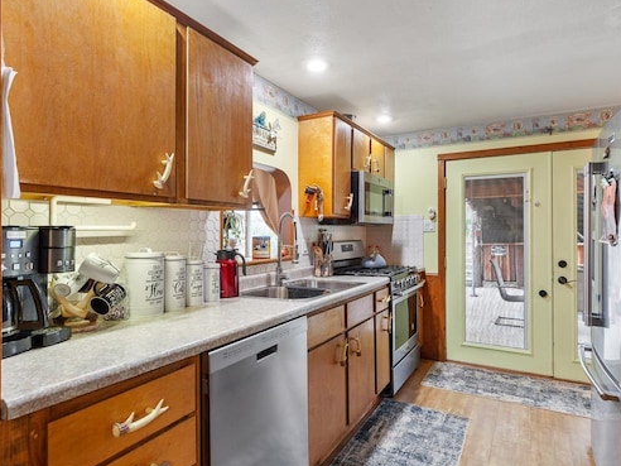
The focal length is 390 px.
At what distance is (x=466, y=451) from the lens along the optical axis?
2.26 metres

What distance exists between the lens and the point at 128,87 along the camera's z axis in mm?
1350

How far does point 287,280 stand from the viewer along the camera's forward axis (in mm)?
2752

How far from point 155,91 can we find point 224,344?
945 mm

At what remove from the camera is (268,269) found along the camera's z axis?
2.63m

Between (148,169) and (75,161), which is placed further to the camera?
(148,169)

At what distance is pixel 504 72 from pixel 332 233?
1.78 metres

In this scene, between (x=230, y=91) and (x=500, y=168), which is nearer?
(x=230, y=91)

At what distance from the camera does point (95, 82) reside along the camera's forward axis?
1.25 metres

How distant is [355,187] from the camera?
3097 mm

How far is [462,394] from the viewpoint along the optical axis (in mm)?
3023

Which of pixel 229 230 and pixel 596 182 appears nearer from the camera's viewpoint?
pixel 596 182

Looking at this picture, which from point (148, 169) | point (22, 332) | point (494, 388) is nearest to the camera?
point (22, 332)

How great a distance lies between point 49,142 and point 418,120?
3.01 m

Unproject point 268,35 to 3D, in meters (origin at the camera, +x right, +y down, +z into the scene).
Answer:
(-0.22, -1.03, 2.02)

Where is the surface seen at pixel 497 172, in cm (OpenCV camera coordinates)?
(170, -55, 349)

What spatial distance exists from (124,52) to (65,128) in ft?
1.18

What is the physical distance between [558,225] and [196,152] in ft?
10.1

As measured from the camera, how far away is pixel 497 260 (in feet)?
11.6

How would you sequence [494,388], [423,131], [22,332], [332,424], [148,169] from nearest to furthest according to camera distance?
1. [22,332]
2. [148,169]
3. [332,424]
4. [494,388]
5. [423,131]

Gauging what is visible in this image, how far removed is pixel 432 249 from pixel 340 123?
1.65 m

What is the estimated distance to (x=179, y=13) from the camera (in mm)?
1549

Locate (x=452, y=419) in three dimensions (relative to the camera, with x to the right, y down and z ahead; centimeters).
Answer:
(96, 125, 263)
